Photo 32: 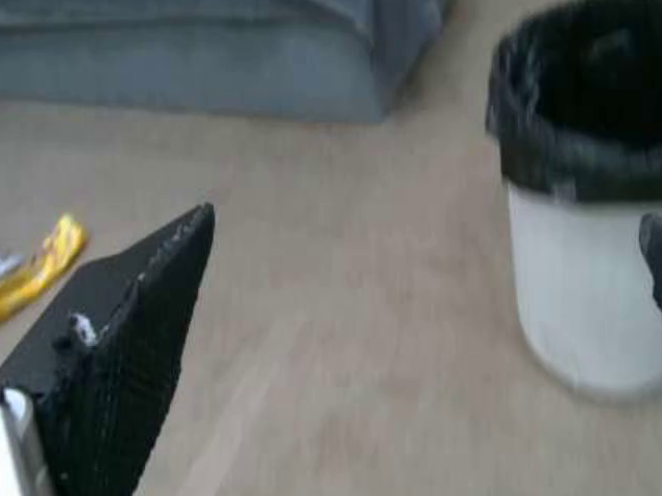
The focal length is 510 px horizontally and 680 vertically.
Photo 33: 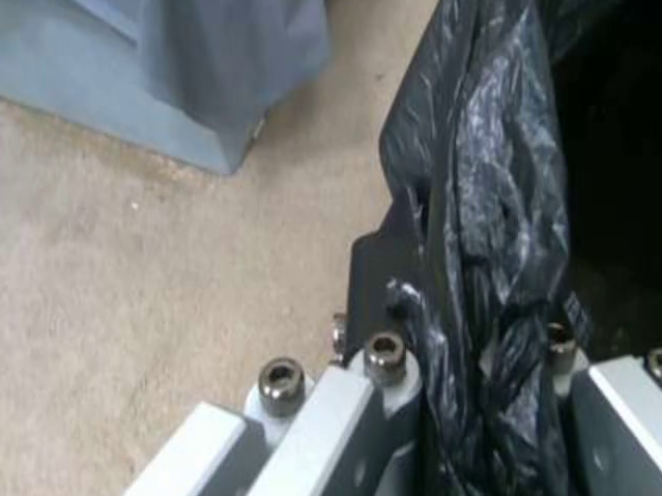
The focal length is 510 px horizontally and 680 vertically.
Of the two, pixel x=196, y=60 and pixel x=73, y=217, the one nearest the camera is pixel x=196, y=60.
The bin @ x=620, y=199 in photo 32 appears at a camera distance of 37.9 cm.
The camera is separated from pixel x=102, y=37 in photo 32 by 117.2 cm.
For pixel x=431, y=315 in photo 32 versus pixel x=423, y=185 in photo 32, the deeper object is pixel x=423, y=185 in photo 32.
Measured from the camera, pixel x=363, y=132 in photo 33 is 57.7 cm away.
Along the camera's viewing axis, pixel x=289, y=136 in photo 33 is 59.0 cm out.
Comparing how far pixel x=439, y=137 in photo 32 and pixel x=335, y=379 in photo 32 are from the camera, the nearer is pixel x=335, y=379 in photo 32.
